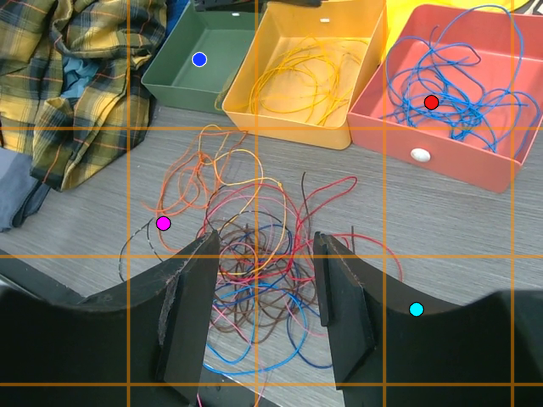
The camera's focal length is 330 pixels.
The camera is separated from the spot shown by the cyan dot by 65 millimeters.
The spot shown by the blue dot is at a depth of 624 millimeters.
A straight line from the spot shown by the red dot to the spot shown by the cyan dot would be 436 millimeters long.
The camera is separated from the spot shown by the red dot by 432 millimeters.
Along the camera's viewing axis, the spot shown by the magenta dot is 492 millimeters out.
